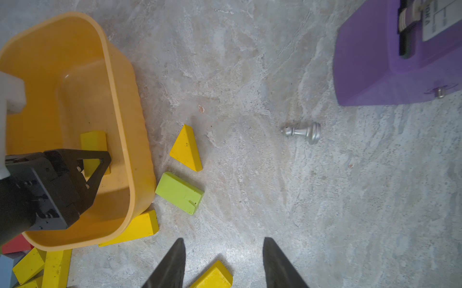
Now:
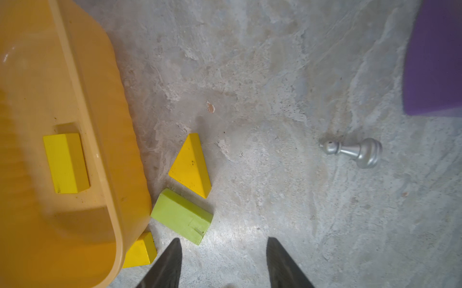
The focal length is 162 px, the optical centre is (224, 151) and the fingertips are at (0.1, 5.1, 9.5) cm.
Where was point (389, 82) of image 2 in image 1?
[325, 84]
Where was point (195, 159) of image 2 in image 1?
[188, 142]
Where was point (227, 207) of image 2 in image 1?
[215, 184]
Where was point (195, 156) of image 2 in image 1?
[188, 139]
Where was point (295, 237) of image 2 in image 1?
[270, 207]
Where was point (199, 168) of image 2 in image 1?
[191, 149]
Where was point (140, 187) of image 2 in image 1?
[148, 168]
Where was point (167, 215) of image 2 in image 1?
[168, 190]
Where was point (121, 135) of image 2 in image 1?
[137, 127]
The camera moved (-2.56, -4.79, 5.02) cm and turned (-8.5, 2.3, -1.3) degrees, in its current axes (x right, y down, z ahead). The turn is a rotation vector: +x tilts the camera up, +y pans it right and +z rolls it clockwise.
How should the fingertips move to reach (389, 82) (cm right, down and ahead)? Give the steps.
Match in image 1: (325, 84)
Lens distortion: small
Corrected for the turn = (325, 84) rotated by (8.5, -2.3, 1.3) degrees = (325, 58)
Disparity in x = 325 - 389 = -64 px
Pixels from centre = 325 - 224 = 101 px
Depth = (focal length · move right - pixels from centre · move ahead) / disparity = (162 · (-2.56) - 101 · 5.02) / (-64) = (-414.72 - 507.02) / (-64) = -921.74 / (-64) = 14.4 cm
Right of the camera ≈ 14.7 cm
Down from the camera ≈ -5.8 cm
Offset = (right, down, depth) - fingertips = (14.7, -5.8, 14.4) - (0.1, 5.1, 9.5) = (14.6, -10.9, 4.9) cm
Would closing now pinch that exact spot? no
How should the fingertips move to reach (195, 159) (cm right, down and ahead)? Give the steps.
Match in image 1: (188, 142)
Lens distortion: small
Corrected for the turn = (188, 142) rotated by (8.5, -2.3, 1.3) degrees = (181, 116)
Disparity in y = 116 - 159 = -43 px
Pixels from centre = 116 - 151 = -35 px
Depth = (focal length · move down - pixels from centre · move ahead) / disparity = (162 · (-4.79) - (-35) · 5.02) / (-43) = (-775.98 - (-175.7)) / (-43) = -600.28 / (-43) = 14.0 cm
Right of the camera = (x - centre x) · depth / focal length = (195 - 224) · 14.0 / 162 = -2.5 cm
Down from the camera = (y - centre y) · depth / focal length = (159 - 151) · 14.0 / 162 = 0.7 cm
Offset = (right, down, depth) - fingertips = (-2.5, 0.7, 14.0) - (0.1, 5.1, 9.5) = (-2.6, -4.4, 4.5) cm
Would closing now pinch that exact spot? no
